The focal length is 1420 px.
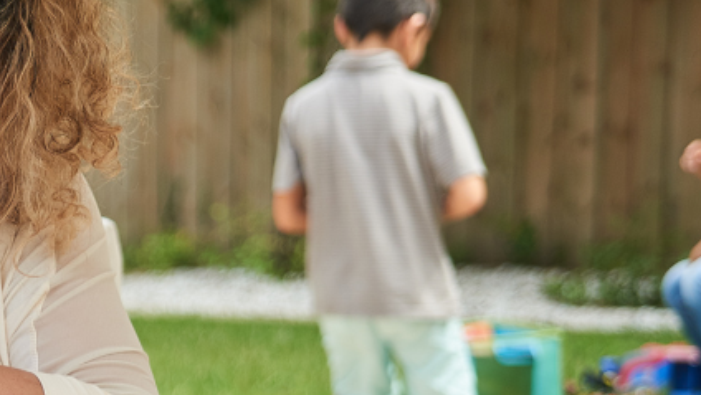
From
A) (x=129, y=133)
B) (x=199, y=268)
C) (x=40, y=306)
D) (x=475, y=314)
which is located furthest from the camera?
(x=199, y=268)

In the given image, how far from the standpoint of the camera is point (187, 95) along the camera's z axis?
9141 millimetres

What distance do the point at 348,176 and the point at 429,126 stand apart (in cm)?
25

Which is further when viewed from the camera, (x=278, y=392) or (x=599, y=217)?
(x=599, y=217)

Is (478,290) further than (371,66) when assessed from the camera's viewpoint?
Yes

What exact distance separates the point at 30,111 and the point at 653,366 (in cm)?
430

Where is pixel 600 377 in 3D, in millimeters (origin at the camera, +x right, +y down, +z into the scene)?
(921, 670, 5357)

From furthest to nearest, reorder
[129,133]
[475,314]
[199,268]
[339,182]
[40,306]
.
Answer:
1. [199,268]
2. [475,314]
3. [339,182]
4. [129,133]
5. [40,306]

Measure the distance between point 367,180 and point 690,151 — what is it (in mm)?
1774

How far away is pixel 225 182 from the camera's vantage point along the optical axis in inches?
358

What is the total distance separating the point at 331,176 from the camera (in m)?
3.86

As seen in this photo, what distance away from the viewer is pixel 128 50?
5.53 ft

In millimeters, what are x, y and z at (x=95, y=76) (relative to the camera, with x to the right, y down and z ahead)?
(-290, -138, 1602)

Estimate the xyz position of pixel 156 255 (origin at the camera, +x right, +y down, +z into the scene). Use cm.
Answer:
(-125, 37, 905)

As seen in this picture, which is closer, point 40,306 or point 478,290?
point 40,306

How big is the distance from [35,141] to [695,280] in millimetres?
4096

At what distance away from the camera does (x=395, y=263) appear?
373 cm

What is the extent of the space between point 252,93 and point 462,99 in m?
1.32

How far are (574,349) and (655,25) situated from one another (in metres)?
3.22

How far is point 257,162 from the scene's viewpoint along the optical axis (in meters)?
9.01

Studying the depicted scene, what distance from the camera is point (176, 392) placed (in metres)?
5.19

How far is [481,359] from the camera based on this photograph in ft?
16.3

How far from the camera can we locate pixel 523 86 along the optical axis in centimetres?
902
